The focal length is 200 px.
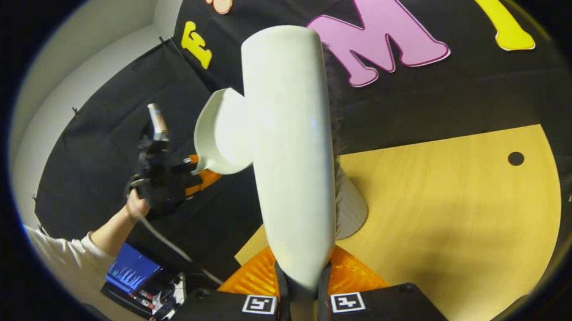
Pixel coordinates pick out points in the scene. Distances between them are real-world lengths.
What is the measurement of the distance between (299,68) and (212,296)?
0.387 feet

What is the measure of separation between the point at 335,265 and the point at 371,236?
0.400m

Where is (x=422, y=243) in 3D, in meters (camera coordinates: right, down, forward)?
(0.295, 0.205, 0.314)

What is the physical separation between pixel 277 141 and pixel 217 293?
0.083 meters

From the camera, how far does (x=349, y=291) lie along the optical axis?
0.235 feet

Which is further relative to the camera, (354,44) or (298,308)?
(354,44)

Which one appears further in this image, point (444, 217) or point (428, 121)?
point (428, 121)

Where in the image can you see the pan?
(222,139)

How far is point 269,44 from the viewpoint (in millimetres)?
71

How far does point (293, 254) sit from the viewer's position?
9.1 centimetres

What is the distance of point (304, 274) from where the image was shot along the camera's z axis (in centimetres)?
9.2

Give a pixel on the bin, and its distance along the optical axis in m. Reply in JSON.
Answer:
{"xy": [349, 210], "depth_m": 0.431}

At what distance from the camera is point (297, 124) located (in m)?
0.077

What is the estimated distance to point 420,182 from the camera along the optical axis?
0.436 meters

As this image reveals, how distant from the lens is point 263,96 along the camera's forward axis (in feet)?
0.254

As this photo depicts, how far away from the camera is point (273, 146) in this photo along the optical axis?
8.1 cm

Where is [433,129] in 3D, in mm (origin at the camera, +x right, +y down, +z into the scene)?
(458, -114, 480)

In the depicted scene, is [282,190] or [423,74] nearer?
[282,190]
